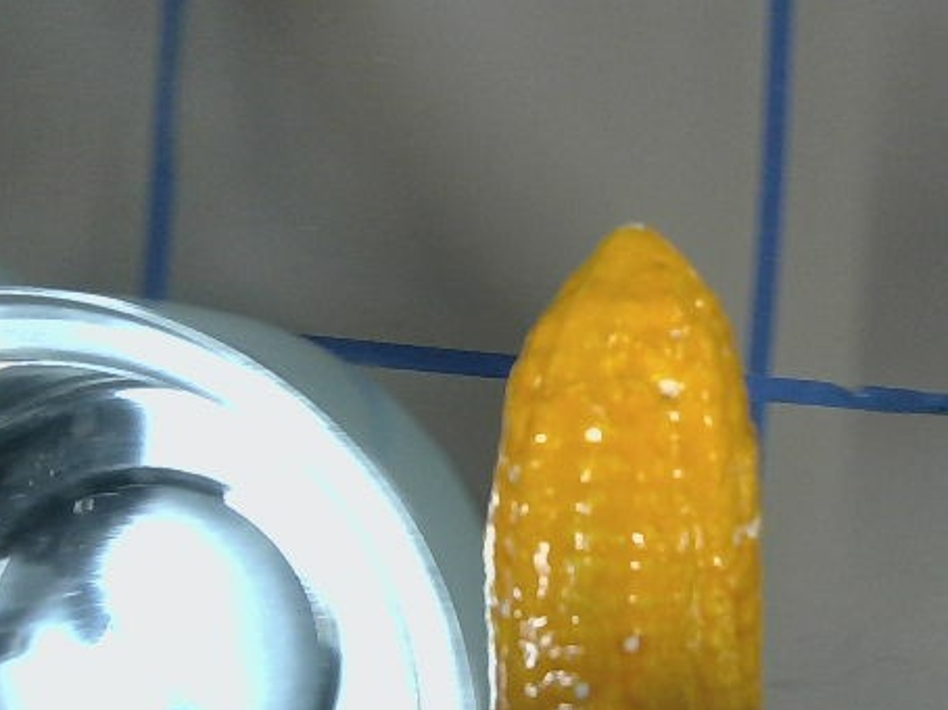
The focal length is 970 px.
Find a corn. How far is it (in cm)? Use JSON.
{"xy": [623, 516], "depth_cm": 13.6}
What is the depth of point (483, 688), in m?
0.25
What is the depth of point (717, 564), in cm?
13.8
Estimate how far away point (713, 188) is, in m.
0.38
